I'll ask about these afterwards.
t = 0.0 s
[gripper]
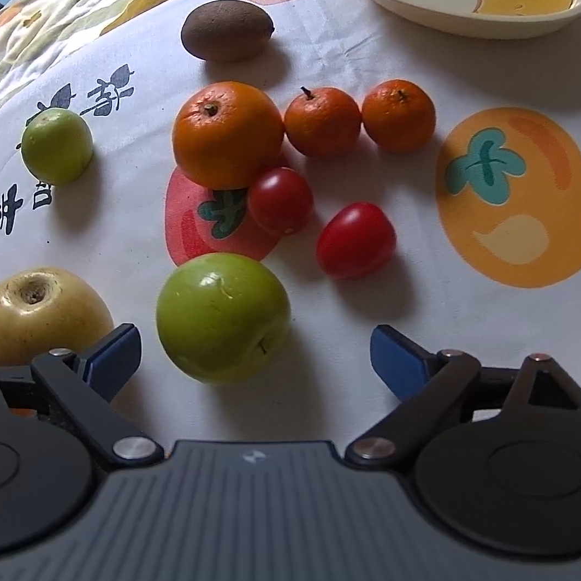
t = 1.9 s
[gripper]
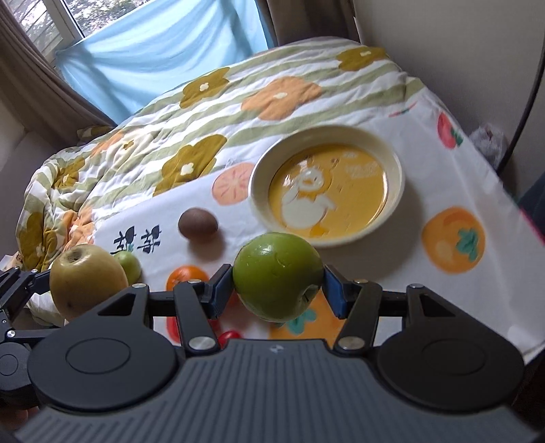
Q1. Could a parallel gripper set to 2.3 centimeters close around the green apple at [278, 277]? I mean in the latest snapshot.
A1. no

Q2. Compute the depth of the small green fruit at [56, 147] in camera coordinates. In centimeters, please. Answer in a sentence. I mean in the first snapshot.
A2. The picture puts the small green fruit at [56, 147] at a depth of 24.3 centimeters.

